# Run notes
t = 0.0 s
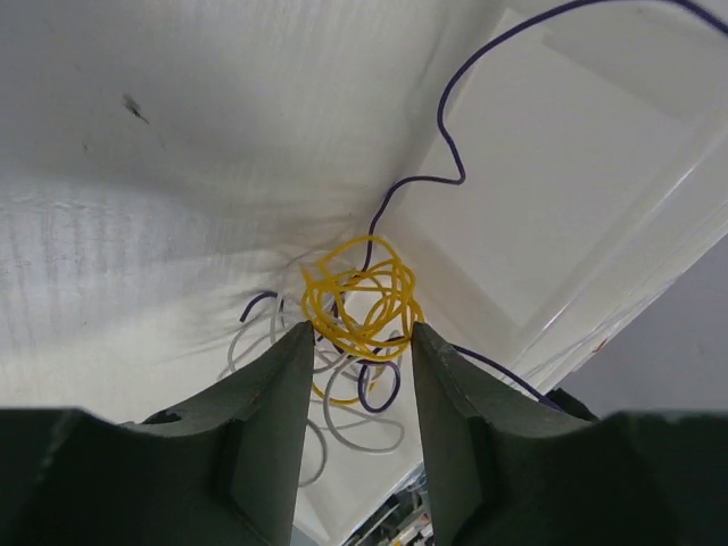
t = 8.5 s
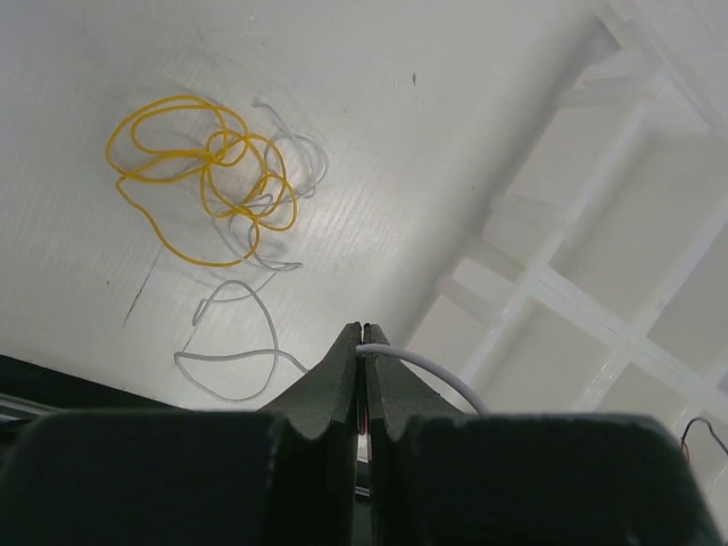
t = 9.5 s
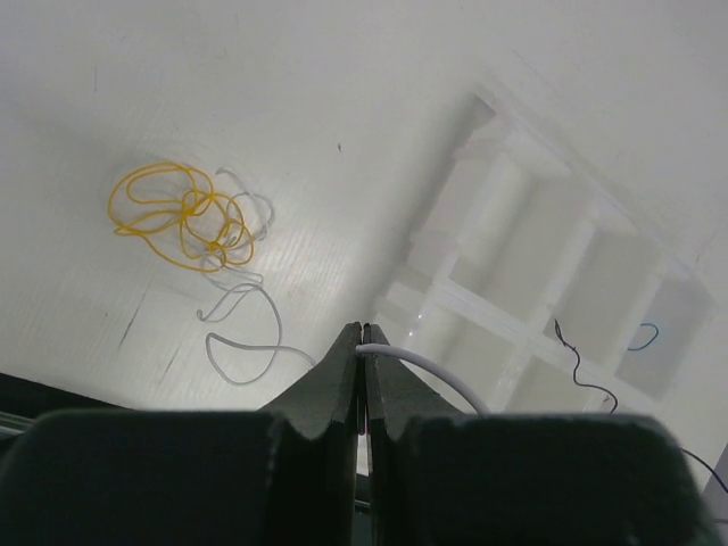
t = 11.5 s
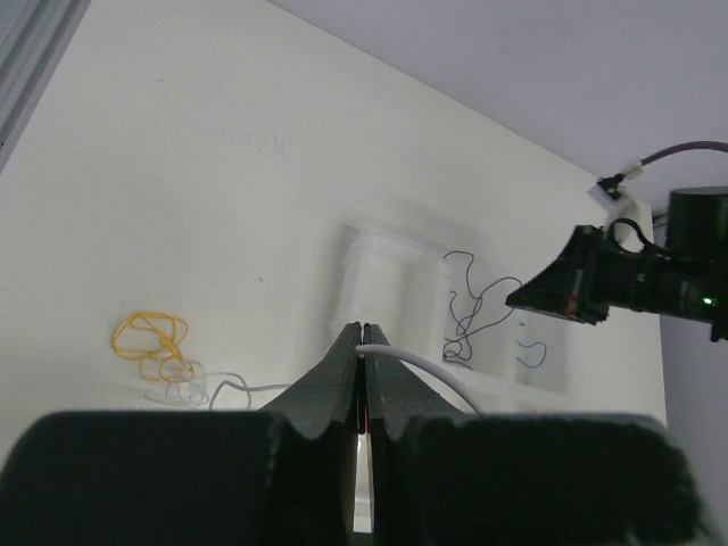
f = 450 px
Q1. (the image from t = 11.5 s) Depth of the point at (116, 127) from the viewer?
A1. Roughly 0.525 meters.

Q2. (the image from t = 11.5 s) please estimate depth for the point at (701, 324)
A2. Roughly 0.881 meters.

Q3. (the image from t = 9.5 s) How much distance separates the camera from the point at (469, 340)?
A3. Roughly 0.454 meters.

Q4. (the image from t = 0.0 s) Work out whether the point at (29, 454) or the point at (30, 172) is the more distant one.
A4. The point at (30, 172).

